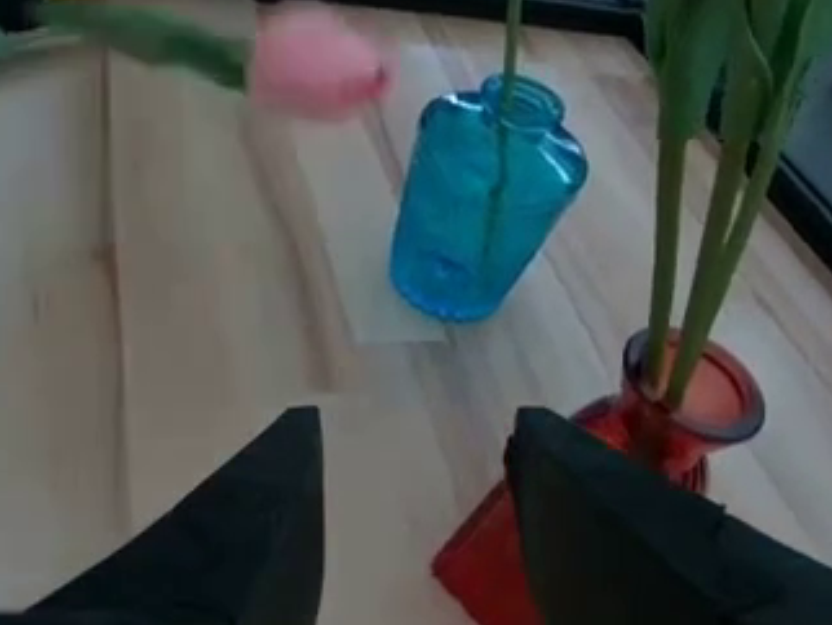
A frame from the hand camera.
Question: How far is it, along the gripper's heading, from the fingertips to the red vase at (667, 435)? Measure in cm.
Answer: I'd say 8.7 cm.

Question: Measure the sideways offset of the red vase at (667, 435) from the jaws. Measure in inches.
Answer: 2.7 in right to line up with the red vase at (667, 435).

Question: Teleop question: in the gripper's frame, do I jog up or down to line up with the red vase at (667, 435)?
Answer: In the gripper's own frame, the vertical direction toward the red vase at (667, 435) is down.

